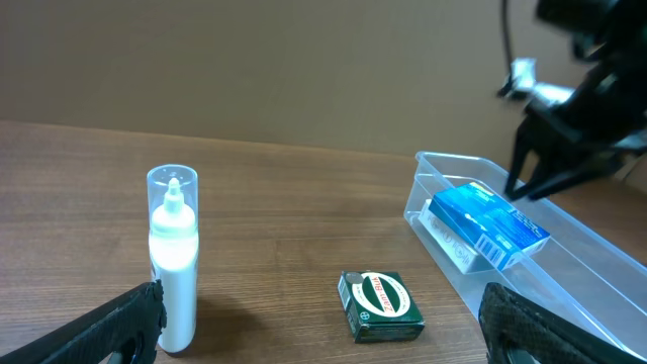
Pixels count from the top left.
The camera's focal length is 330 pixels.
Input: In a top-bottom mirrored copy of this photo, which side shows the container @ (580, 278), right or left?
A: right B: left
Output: A
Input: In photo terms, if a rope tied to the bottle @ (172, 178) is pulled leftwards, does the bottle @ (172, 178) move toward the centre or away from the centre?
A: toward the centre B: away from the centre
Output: B
